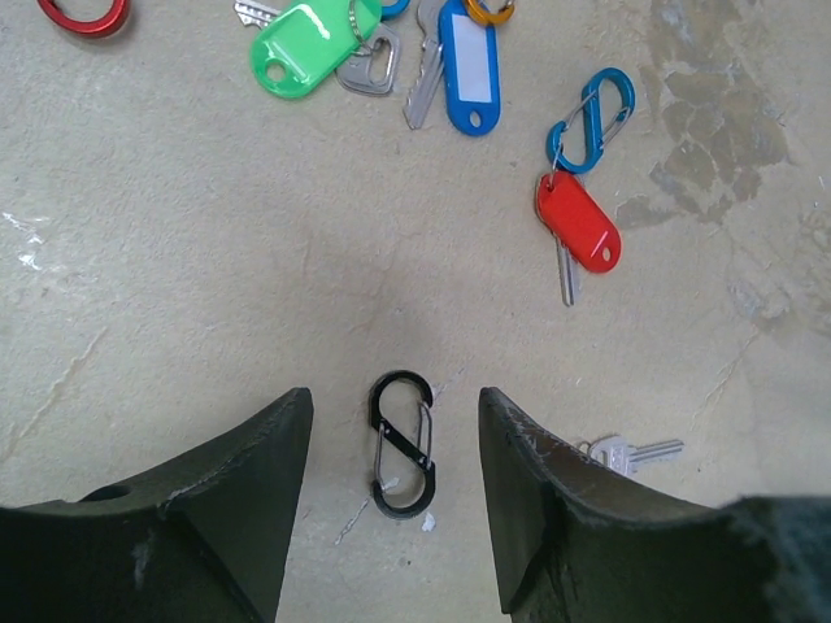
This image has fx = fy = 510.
### To drag the red clip @ <105, 26> toward the middle of the image, which side of it do you hold, left or right?
right

### To line up the gripper with the red clip @ <105, 26>, which way, left or right, should the red clip @ <105, 26> be moved in the camera's view?
right

### Suppose someone rolled the blue clip @ <599, 135> directly at the green-tagged key @ <309, 39>. Would it head toward the right or left of the photo?
left

### Which side of the green-tagged key @ <309, 39> is the blue clip @ <599, 135> on, right or left?
right

### If you had to nudge the red-tagged key @ <569, 213> into the gripper's reach, which direction, left or right, in the camera frame would you nudge it?
left

